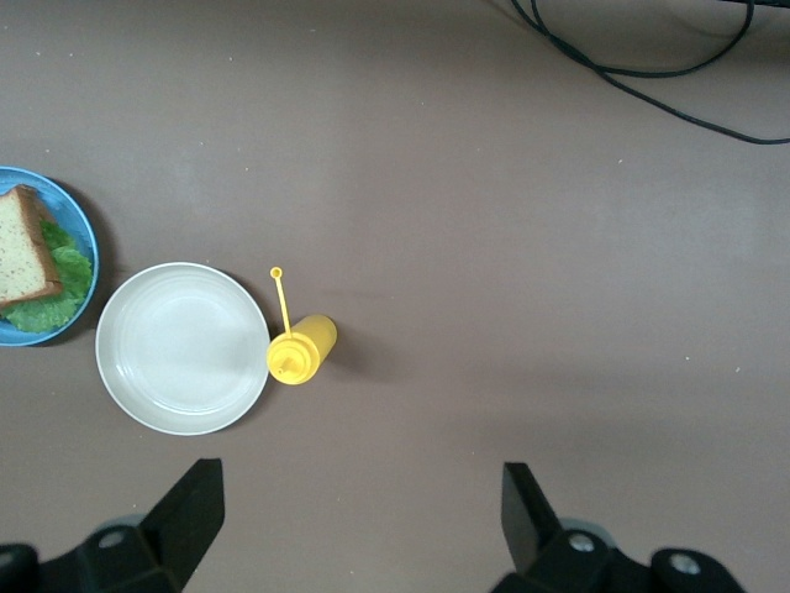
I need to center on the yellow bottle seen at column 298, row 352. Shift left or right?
left
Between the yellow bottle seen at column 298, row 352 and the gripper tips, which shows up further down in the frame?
the gripper tips
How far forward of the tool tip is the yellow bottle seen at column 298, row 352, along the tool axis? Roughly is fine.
25 cm
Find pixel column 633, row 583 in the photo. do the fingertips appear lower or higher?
higher
